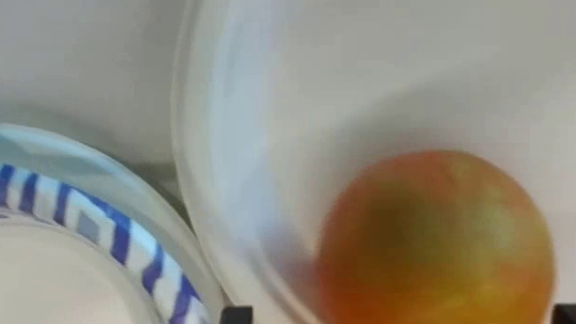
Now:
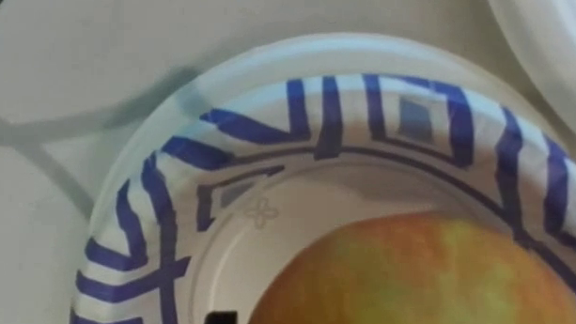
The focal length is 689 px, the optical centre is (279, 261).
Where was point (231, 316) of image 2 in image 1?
on the gripper
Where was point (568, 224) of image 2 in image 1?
out of view
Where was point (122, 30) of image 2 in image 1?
out of view
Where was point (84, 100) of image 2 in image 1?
out of view
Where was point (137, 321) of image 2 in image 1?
out of view
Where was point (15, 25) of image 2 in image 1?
out of view
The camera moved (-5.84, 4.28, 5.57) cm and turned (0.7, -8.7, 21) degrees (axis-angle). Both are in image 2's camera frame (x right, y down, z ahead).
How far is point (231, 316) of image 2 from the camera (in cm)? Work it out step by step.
In image 1: it moves with the camera, so can't triangulate
Depth ≈ 15.5 cm
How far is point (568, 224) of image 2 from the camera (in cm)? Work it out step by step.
In image 1: out of view, so can't triangulate
Depth ≈ 17.4 cm
